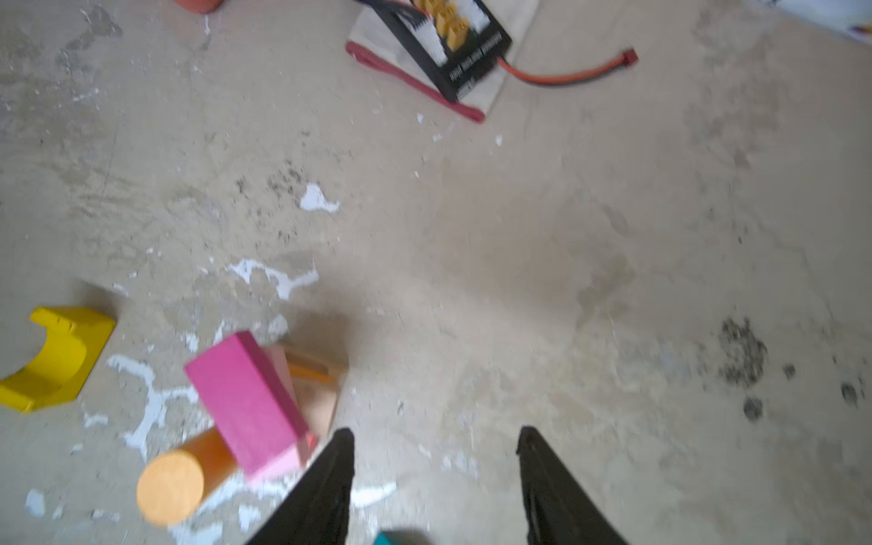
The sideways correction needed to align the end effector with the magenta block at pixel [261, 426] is 8.2 centimeters left.
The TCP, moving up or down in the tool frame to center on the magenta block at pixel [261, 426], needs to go 4.1 centimeters down.
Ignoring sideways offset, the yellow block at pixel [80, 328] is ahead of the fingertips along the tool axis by 10.6 centimeters.
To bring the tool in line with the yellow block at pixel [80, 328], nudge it left.
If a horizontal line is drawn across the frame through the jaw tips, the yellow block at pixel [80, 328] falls above it.
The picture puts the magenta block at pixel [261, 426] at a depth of 14.7 centimeters.
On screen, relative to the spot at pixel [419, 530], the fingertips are higher.
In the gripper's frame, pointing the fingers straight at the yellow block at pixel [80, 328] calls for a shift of 23.3 centimeters left and 3.5 centimeters down.
